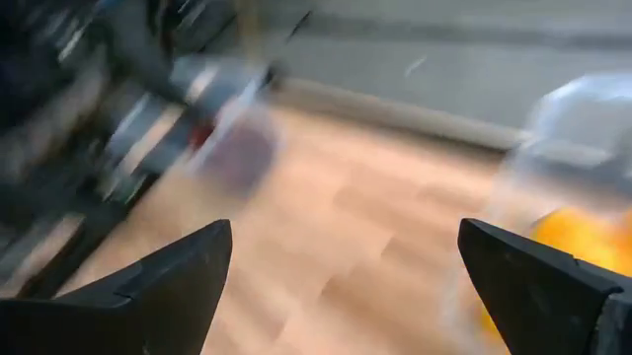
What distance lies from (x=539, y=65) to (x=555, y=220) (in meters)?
1.582

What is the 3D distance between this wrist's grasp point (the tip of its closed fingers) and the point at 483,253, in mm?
40

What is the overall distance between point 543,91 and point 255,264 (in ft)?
5.121

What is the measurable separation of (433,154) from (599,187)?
0.649 ft

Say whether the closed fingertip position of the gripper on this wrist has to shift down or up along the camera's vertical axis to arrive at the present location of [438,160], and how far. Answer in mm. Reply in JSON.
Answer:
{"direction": "up", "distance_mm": 46}

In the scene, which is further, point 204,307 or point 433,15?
point 433,15

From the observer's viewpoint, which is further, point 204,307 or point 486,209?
point 486,209

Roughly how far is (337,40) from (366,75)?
521 mm

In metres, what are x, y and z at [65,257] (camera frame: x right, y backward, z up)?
(-0.514, -0.635, -0.159)

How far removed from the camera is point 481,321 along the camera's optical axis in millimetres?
340

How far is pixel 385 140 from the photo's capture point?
527 millimetres

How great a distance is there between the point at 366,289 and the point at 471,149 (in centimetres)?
24.5

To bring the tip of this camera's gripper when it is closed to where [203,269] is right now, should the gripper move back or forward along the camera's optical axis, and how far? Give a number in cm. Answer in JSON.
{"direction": "back", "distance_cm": 2.5}

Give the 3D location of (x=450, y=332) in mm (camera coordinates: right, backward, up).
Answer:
(141, -348, -169)

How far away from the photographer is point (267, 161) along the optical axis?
583 mm

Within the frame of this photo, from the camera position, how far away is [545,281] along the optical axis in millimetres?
71

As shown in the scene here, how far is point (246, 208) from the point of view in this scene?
55.6 cm

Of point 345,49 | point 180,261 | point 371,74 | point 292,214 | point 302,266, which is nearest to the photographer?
point 180,261

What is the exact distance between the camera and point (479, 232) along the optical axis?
95mm

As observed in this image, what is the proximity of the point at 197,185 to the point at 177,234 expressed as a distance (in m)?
0.103

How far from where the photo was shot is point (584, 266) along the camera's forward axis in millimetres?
71

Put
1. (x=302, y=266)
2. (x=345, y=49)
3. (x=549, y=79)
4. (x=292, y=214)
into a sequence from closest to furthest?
(x=302, y=266)
(x=292, y=214)
(x=549, y=79)
(x=345, y=49)

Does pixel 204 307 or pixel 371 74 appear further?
pixel 371 74

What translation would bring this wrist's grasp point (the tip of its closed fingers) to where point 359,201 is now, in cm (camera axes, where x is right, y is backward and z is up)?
(4.7, -37.3, -1.6)

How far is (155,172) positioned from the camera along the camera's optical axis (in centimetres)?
69.9

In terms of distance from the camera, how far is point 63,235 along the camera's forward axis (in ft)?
2.301

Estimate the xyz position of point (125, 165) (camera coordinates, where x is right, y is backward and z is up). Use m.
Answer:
(-0.451, -0.732, 0.031)
